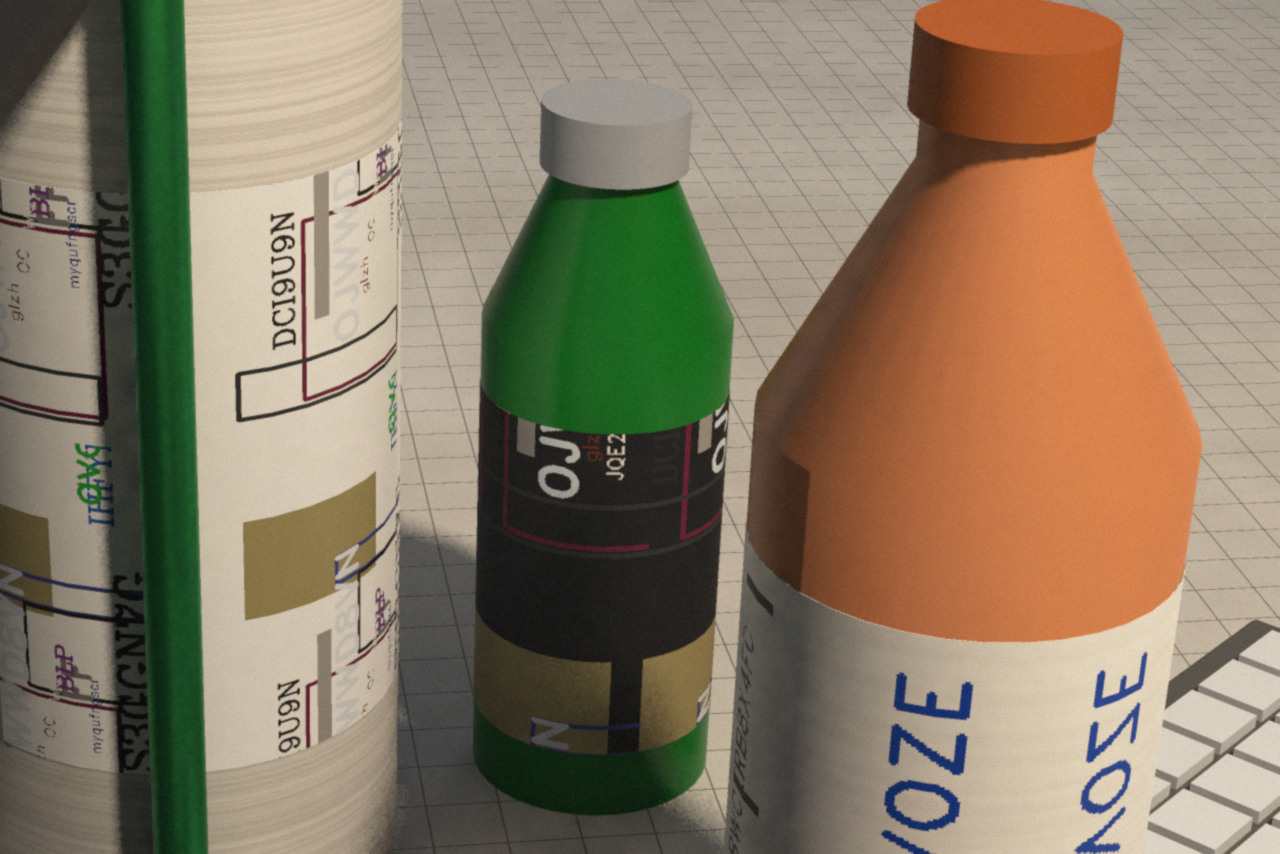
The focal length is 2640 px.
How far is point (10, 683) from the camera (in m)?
0.496
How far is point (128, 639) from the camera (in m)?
0.482
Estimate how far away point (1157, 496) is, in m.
0.385
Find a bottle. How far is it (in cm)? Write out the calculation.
Position in the image: (601, 467)
Opposite edges: (594, 815), (614, 79)
Size in the image = sqrt((614 - 594)**2 + (815 - 79)**2) = 736 px
Physical size ~ 15.5 cm
Depth = focal length * physical size / size in the image = 2640 * 15.5 / 736 = 55.6 cm
